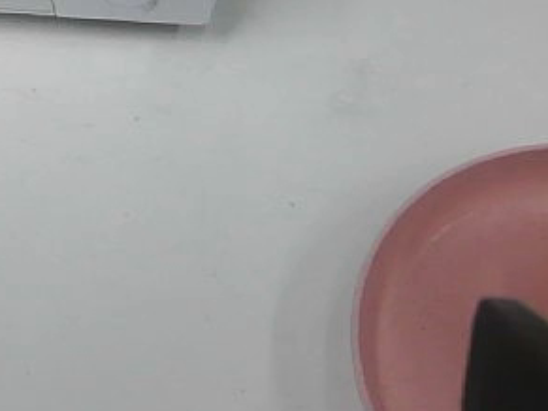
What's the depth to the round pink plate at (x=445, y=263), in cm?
43.1 cm from the camera.
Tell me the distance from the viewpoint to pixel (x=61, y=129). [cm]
It's 49.4 cm away.
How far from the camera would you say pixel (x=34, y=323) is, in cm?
I'd estimate 42.1 cm.
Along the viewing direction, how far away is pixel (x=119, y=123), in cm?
Roughly 49.6 cm from the viewpoint.
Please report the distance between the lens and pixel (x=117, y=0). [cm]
Somewhere near 51.5 cm.
